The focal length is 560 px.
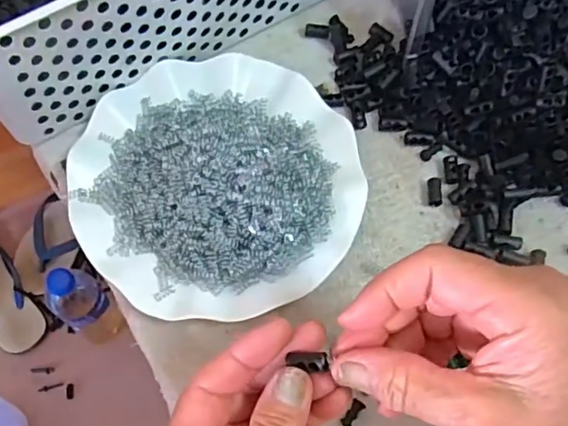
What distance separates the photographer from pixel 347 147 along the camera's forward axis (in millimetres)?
382

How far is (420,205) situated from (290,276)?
11.1 cm

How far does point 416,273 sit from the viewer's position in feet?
0.75

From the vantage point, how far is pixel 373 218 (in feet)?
1.25

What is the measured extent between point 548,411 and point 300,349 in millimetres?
99

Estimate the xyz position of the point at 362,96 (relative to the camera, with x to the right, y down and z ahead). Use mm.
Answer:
(53, -80, 413)

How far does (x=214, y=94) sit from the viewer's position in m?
0.40

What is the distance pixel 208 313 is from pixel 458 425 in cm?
15.8

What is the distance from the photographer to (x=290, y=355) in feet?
0.83

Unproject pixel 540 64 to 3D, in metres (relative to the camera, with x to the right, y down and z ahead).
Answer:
(0.162, -0.094, 0.394)

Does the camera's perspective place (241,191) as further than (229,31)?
No

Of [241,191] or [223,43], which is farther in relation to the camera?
[223,43]

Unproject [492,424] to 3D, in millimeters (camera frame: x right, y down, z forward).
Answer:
(75, 77, 206)

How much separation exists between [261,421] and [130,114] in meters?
0.23

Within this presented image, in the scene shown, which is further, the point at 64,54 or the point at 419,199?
the point at 419,199

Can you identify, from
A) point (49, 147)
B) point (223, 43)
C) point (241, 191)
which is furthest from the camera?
point (223, 43)

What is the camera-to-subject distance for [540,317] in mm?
204

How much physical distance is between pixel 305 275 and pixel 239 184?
0.07 meters

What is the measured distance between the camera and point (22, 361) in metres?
0.77

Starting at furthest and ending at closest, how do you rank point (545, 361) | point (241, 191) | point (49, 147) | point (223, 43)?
1. point (223, 43)
2. point (49, 147)
3. point (241, 191)
4. point (545, 361)

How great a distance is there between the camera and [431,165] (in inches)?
15.92

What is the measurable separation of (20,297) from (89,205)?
55.8cm

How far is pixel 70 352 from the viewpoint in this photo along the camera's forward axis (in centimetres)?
79.3
